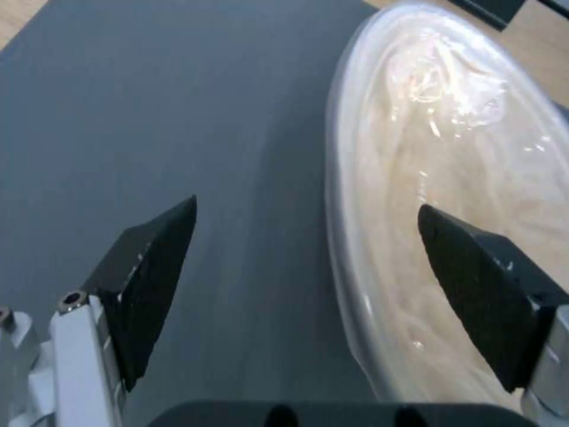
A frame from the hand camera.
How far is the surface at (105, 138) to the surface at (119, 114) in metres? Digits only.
0.016
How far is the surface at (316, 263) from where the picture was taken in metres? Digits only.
0.176
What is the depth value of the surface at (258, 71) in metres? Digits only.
0.227
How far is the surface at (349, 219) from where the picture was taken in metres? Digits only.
0.112
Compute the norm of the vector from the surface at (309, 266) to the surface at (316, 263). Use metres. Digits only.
0.005
